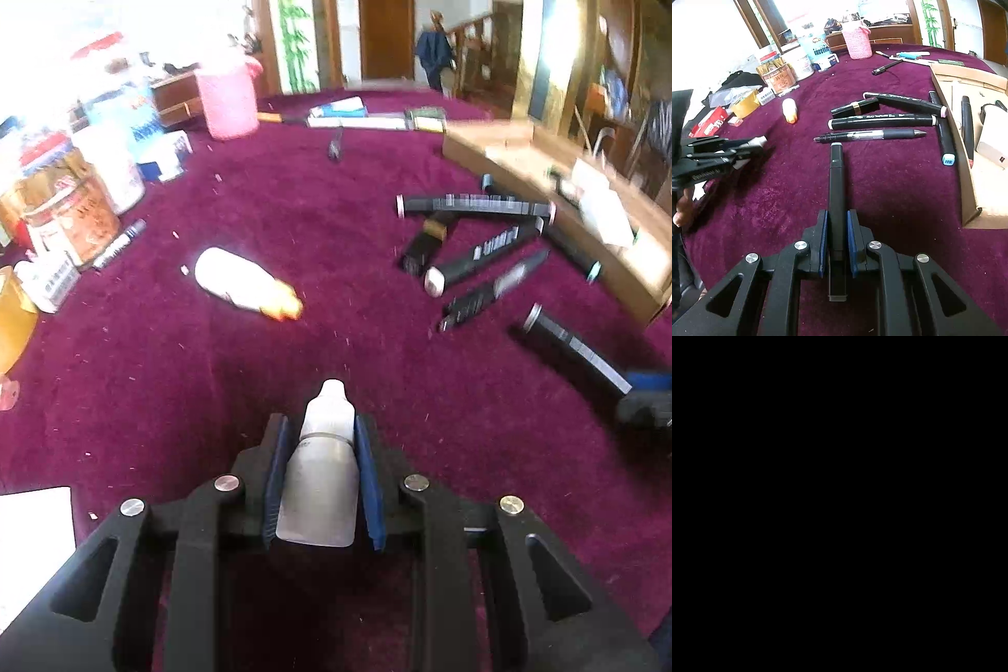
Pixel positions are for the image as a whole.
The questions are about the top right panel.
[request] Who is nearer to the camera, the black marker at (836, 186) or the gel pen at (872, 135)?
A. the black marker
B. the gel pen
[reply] A. the black marker
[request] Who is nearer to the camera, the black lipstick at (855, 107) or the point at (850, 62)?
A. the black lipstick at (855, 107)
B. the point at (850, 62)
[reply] A. the black lipstick at (855, 107)
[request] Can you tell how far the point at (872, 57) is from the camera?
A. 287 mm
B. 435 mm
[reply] B. 435 mm
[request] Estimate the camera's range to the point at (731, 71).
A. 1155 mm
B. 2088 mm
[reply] A. 1155 mm
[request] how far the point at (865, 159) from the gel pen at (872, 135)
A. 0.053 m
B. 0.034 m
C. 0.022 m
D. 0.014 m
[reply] B. 0.034 m
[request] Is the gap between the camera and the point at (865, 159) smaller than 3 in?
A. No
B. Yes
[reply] A. No
